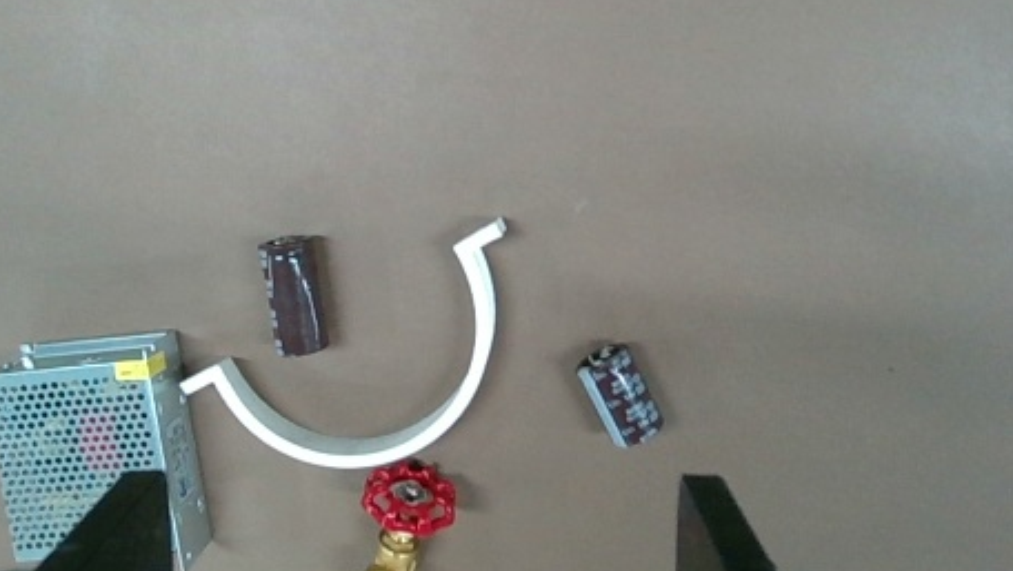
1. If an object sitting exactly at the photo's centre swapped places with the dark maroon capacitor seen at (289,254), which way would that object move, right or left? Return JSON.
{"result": "left"}
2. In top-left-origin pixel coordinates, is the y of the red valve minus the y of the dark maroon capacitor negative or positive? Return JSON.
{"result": "positive"}
